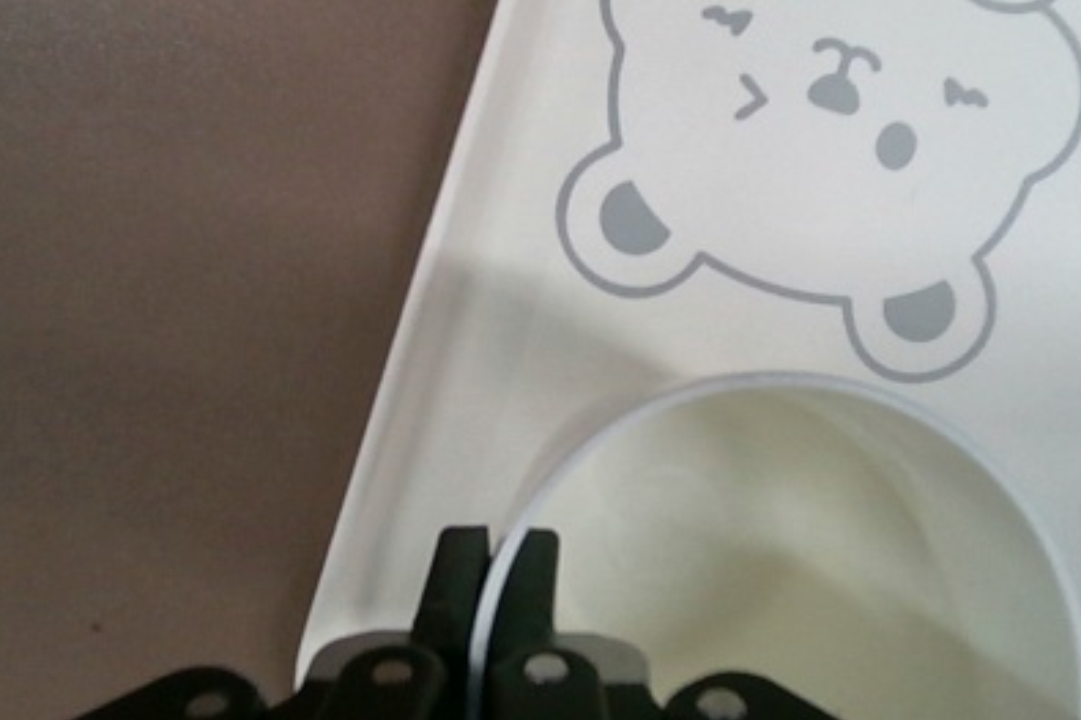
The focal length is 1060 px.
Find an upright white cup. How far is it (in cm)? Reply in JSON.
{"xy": [827, 576], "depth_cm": 19.6}
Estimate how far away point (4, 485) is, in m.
0.22
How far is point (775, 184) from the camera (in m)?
0.22
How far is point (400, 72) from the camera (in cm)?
21.6
